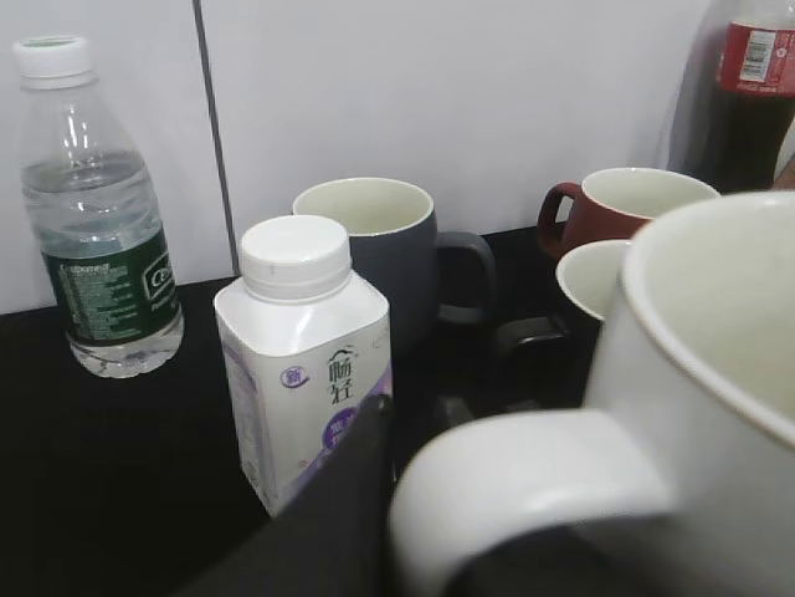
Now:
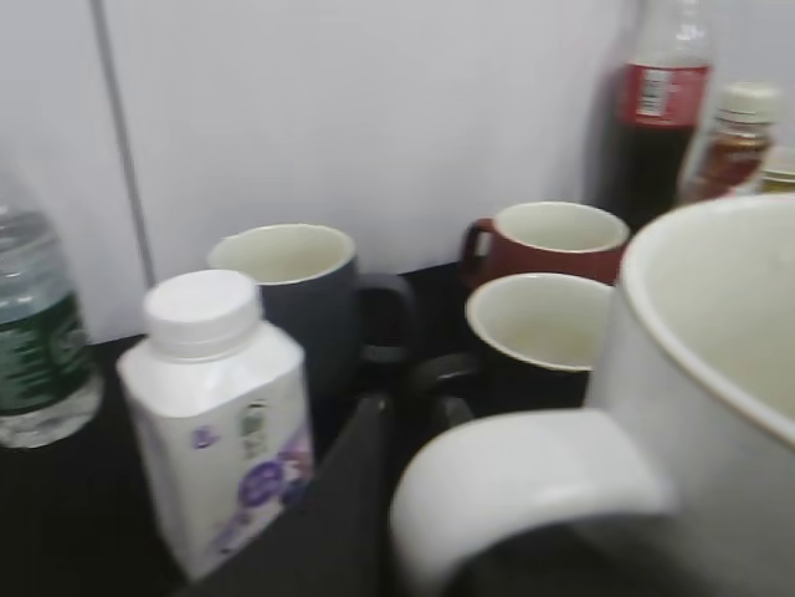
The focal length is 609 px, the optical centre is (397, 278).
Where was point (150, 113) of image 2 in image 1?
[239, 59]
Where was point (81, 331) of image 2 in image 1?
[168, 270]
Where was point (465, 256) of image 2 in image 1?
[547, 221]
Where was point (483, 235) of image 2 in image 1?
[567, 200]
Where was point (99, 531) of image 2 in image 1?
[183, 461]
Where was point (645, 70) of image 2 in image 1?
[751, 31]
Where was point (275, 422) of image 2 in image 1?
[360, 369]
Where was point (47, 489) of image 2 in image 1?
[134, 418]
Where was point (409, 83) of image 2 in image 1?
[497, 37]
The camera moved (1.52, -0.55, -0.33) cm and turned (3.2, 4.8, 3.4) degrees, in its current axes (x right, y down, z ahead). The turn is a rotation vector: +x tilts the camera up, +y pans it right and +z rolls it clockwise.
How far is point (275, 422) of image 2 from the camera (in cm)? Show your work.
Match in image 1: (360, 369)
Lens distortion: small
Corrected for the turn = (360, 369) rotated by (-3.2, -4.8, -3.4) degrees = (314, 409)
Parallax in x = 314 - 275 = 39 px
Pixels from centre = 314 - 397 = -83 px
Depth = (focal length · move right - pixels from centre · move ahead) / parallax = (609 · 1.52 - (-83) · (-0.33)) / 39 = (925.68 - 27.39) / 39 = 898.29 / 39 = 23.0 cm
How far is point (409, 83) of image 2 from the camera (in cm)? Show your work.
Match in image 1: (497, 37)
Lens distortion: small
Corrected for the turn = (497, 37) rotated by (-3.2, -4.8, -3.4) degrees = (431, 74)
Parallax in x = 431 - 409 = 22 px
Pixels from centre = 431 - 397 = 34 px
Depth = (focal length · move right - pixels from centre · move ahead) / parallax = (609 · 1.52 - 34 · (-0.33)) / 22 = (925.68 - (-11.22)) / 22 = 936.9 / 22 = 42.6 cm
